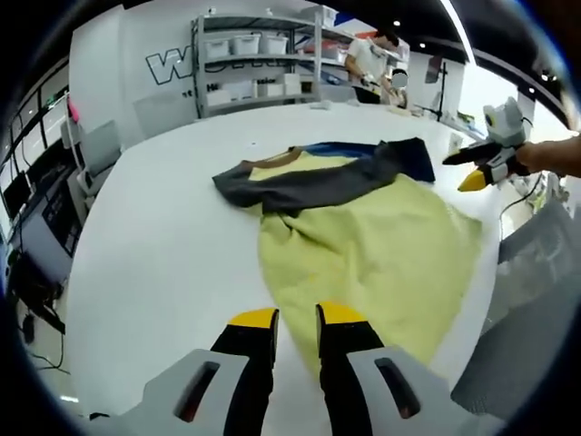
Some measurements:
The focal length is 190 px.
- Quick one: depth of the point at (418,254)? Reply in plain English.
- The distance between the lens and the point at (418,254) is 19.8 centimeters.
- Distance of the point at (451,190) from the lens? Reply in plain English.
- In camera coordinates, the point at (451,190) has a depth of 33.0 centimeters.
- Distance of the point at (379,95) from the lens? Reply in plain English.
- The camera sees the point at (379,95) at a depth of 148.6 centimeters.
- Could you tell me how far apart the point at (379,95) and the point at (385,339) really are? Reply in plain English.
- A straight line from the point at (379,95) to the point at (385,339) would be 203.4 centimeters long.
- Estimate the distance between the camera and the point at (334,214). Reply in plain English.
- From the lens, the point at (334,214) is about 22.8 centimeters away.
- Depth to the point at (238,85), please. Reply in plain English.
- As far as I can tell, the point at (238,85) is 185.5 centimeters from the camera.
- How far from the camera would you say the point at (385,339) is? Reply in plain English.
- The point at (385,339) is at a depth of 12.9 centimeters.
